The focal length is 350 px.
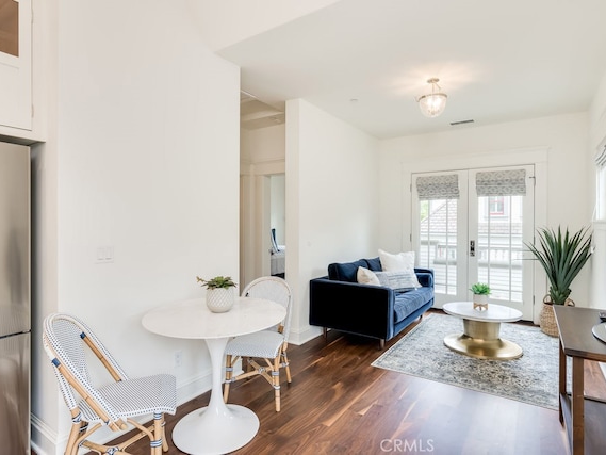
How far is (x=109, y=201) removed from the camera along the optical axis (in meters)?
2.19

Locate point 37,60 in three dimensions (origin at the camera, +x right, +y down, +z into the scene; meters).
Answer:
(-1.53, -0.96, 2.00)

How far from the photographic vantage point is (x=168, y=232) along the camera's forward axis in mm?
2544

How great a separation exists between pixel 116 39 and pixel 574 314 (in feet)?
11.2

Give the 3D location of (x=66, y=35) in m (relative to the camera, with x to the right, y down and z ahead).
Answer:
(-1.35, -1.09, 1.98)

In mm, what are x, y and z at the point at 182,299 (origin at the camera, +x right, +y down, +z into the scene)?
(-914, 550, 2642)

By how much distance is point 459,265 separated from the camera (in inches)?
207

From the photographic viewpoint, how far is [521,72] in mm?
3303

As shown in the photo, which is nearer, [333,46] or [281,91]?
[333,46]

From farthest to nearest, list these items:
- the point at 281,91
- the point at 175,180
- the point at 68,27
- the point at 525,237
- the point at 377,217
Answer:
the point at 377,217
the point at 525,237
the point at 281,91
the point at 175,180
the point at 68,27

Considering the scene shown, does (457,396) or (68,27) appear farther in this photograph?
(457,396)

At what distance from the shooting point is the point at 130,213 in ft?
7.57

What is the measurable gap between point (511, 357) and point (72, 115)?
4.16m

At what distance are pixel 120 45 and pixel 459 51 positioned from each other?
8.43ft

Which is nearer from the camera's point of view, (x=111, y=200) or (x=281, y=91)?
(x=111, y=200)

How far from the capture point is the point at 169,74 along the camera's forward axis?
8.37 feet

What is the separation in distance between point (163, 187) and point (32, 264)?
2.99 feet

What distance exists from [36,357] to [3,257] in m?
0.67

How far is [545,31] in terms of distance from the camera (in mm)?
2593

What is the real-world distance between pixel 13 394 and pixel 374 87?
377 centimetres

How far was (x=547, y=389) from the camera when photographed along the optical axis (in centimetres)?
281

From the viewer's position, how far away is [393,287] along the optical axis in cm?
439

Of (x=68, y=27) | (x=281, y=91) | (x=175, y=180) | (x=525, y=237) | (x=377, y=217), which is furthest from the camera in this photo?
(x=377, y=217)
